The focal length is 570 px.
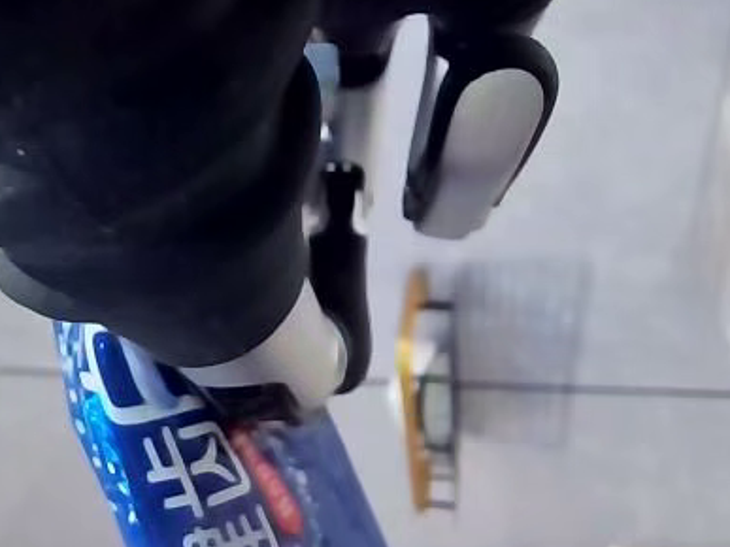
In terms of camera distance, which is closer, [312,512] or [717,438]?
[312,512]

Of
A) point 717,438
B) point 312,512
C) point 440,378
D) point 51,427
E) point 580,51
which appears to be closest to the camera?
point 312,512

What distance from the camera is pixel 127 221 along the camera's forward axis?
62mm

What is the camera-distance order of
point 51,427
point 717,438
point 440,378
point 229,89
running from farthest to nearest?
point 51,427
point 717,438
point 440,378
point 229,89

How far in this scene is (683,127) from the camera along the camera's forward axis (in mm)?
481

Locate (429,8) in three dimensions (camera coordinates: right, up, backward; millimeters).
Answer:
(10, 41, -88)

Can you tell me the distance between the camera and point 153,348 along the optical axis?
9.3 centimetres

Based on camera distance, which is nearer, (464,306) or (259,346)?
(259,346)

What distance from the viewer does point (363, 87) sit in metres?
0.123

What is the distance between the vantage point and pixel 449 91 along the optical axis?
0.336 ft

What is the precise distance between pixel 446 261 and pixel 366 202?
47.2 cm

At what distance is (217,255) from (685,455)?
0.811 metres

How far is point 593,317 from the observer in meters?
0.629

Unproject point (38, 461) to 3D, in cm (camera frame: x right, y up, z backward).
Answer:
(-57.3, -33.1, -95.1)

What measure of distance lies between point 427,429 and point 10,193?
0.593m

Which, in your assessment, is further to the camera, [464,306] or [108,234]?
[464,306]

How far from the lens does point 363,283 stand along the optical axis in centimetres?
14.9

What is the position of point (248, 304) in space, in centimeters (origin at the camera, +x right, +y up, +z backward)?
(-1.8, -0.5, -8.7)

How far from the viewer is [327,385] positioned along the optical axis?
0.127 meters

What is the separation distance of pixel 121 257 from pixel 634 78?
480 mm

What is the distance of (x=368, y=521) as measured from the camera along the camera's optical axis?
13.5 centimetres

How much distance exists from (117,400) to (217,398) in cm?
2.1
